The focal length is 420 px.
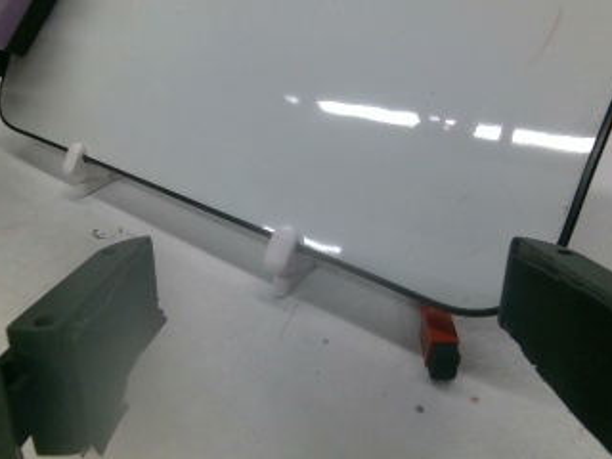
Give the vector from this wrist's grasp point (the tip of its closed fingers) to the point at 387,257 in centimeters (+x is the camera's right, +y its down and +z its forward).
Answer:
(2.9, 0.3, 6.2)

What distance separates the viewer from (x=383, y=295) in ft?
0.669

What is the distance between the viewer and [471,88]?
16.6 centimetres

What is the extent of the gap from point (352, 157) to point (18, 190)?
247 millimetres

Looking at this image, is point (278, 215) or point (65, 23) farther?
point (65, 23)

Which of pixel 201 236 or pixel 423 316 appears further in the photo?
pixel 201 236

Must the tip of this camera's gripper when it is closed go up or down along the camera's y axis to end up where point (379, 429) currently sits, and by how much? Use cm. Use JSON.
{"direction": "down", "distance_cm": 6.5}

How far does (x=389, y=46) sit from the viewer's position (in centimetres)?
18.0

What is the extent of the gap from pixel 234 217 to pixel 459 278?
10.8cm

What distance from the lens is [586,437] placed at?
0.497ft

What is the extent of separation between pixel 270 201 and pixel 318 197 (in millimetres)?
25

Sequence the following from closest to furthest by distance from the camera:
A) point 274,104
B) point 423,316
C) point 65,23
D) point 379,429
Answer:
point 379,429, point 423,316, point 274,104, point 65,23

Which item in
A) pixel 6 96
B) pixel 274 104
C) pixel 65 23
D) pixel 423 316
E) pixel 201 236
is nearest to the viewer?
pixel 423 316

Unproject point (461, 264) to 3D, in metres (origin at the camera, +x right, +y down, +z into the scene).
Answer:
(0.060, 0.014, 0.163)

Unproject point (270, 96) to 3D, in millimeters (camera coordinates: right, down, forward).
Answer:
(-17, -65, 203)

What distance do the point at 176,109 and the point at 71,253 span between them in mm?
102

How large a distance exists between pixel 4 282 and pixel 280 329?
0.153 metres

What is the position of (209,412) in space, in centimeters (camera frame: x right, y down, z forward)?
(-3.7, 7.1, 15.9)

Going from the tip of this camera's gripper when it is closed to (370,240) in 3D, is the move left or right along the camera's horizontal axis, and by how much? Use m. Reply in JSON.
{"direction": "right", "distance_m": 0.023}

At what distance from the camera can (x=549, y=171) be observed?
15.3 cm

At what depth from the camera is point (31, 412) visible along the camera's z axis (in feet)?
0.202

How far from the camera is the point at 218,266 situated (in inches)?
8.70

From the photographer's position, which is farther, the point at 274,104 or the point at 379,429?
the point at 274,104

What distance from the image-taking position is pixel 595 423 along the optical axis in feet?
0.253

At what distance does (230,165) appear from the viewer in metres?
0.210

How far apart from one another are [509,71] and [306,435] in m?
0.157

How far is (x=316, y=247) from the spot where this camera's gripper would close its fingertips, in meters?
0.075
